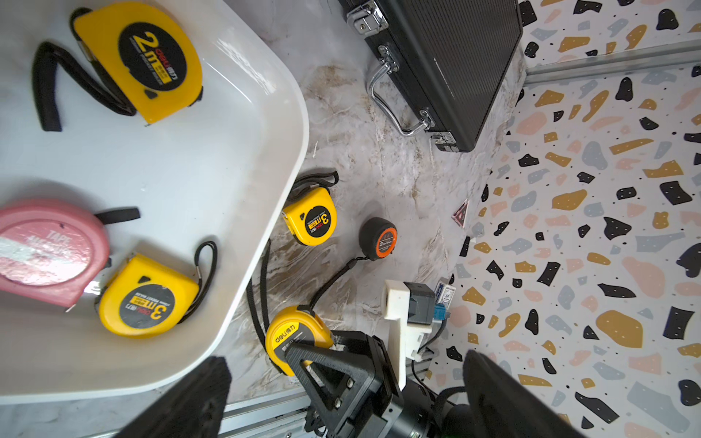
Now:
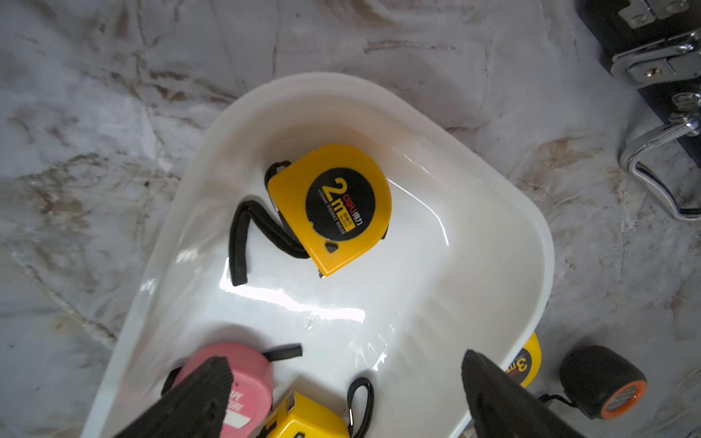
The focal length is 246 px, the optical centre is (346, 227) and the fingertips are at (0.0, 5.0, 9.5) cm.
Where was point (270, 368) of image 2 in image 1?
[105, 231]
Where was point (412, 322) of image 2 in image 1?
[244, 191]
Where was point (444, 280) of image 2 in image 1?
[262, 154]
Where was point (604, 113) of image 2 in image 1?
[353, 55]
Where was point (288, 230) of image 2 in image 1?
[102, 74]
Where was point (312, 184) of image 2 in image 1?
[122, 31]
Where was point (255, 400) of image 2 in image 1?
[88, 247]
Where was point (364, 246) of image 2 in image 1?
[183, 101]
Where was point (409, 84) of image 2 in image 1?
out of view
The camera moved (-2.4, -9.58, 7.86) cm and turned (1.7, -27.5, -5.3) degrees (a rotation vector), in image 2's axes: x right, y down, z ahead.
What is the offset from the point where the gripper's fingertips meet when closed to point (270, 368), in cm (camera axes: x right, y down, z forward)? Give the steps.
Match in image 1: (105, 231)
Lens distortion: small
With the camera's turn undone = (105, 231) rotated by (-1.7, 27.5, 5.3) degrees = (271, 224)
Shift in y = 224 - 368 = -144 px
Pixels from centre = 224 - 227 = -3 px
Depth = (focal length * move down - pixels from centre * move ahead) / shift = (246 * (-9.58) - (-3) * 7.86) / (-144) = (-2356.68 - (-23.58)) / (-144) = -2333.1 / (-144) = 16.2 cm
Right of the camera: about -5.0 cm
Down from the camera: about 8.7 cm
From the fingertips = (right, down, depth) - fingertips = (-5.0, 8.7, 16.2) - (0.0, 5.0, 9.5) = (-5.0, 3.7, 6.7) cm
Between the fingers? no
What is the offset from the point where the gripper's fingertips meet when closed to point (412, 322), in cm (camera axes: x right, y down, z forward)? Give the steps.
Match in image 1: (244, 191)
Lens distortion: small
With the camera's turn undone = (244, 191) rotated by (-1.7, 27.5, 5.3) degrees = (371, 198)
Shift in y = 198 - 322 = -124 px
Pixels from centre = 198 - 227 = -29 px
Depth = (focal length * move down - pixels from centre * move ahead) / shift = (246 * (-9.58) - (-29) * 7.86) / (-124) = (-2356.68 - (-227.94)) / (-124) = -2128.74 / (-124) = 17.2 cm
Right of the camera: about 4.6 cm
Down from the camera: about 6.2 cm
From the fingertips = (right, down, depth) - fingertips = (4.6, 6.2, 17.2) - (0.0, 5.0, 9.5) = (4.6, 1.2, 7.7) cm
Between the fingers? no
